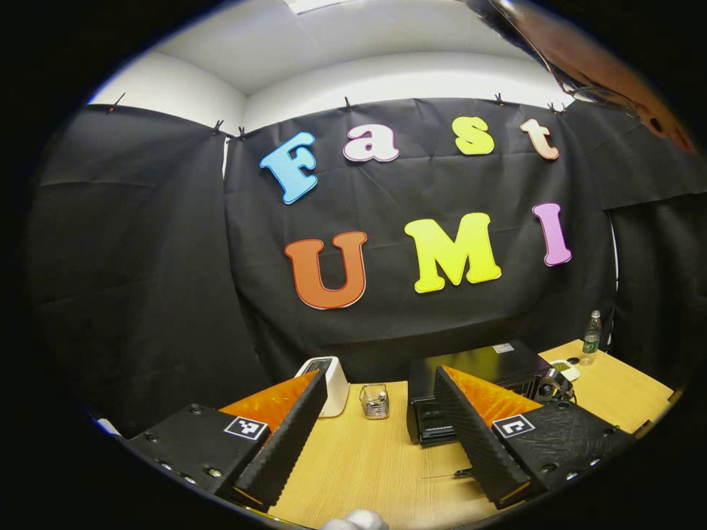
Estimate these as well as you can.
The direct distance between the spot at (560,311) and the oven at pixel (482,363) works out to 57.8 cm.
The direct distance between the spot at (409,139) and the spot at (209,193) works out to 80.6 cm.
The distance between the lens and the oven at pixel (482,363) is 43.2 cm.
